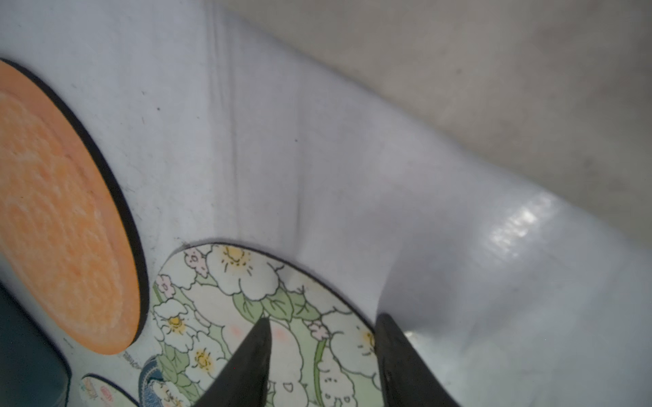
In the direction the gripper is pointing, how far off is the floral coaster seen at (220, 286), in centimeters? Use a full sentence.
Only counting the approach direction, the floral coaster seen at (220, 286) is forward of the fingertip plane by 2.7 cm.
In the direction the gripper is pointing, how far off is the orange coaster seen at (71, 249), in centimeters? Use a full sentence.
Only counting the approach direction, the orange coaster seen at (71, 249) is forward of the fingertip plane by 6.8 cm.
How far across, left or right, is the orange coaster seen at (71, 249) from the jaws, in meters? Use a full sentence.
The TCP must translate sideways to align with the orange coaster seen at (71, 249), by 0.182 m left.
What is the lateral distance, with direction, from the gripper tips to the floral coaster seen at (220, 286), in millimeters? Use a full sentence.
Compared with the fingertips, the floral coaster seen at (220, 286) sits off to the side by 55 mm left.
